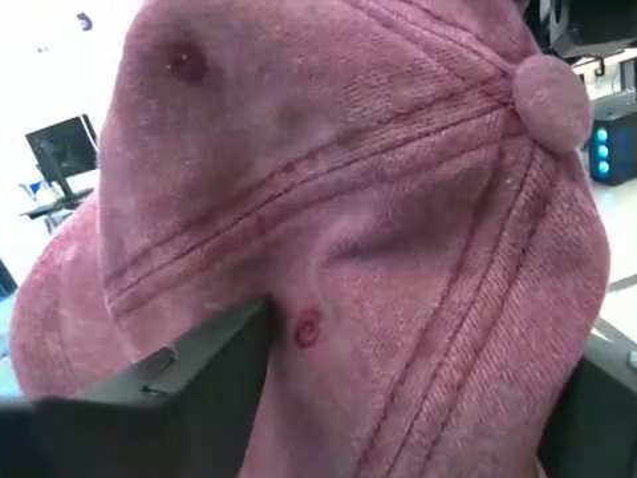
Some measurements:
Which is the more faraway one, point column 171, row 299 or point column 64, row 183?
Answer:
point column 64, row 183
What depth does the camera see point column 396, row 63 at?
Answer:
7.8 centimetres
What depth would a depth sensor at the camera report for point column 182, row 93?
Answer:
9.9 centimetres
